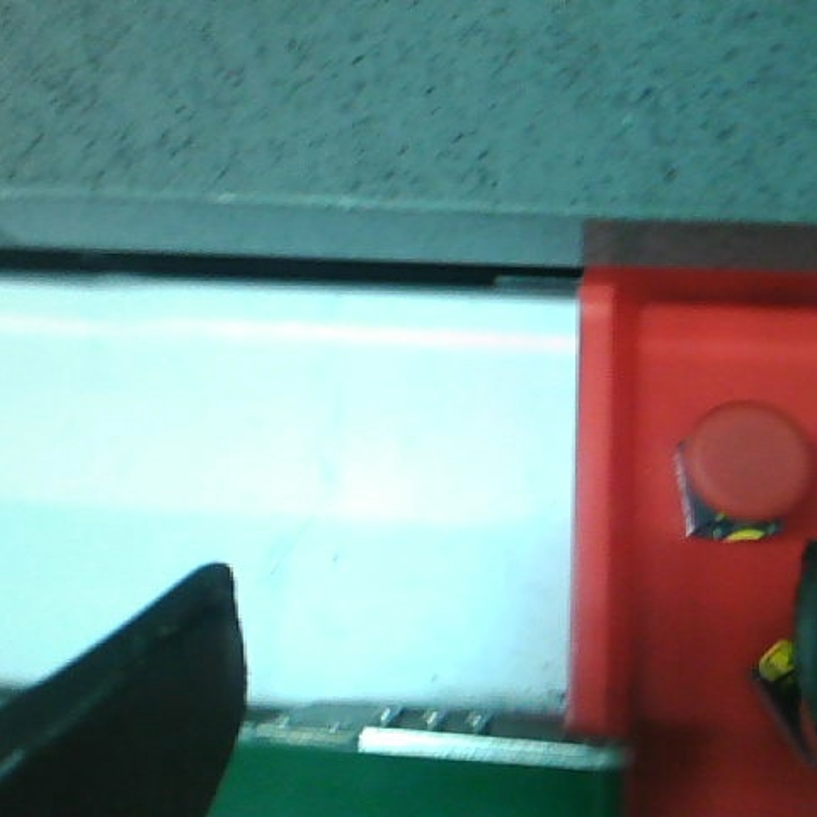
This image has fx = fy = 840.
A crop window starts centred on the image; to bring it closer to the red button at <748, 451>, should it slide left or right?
right

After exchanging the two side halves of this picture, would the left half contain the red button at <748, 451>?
yes

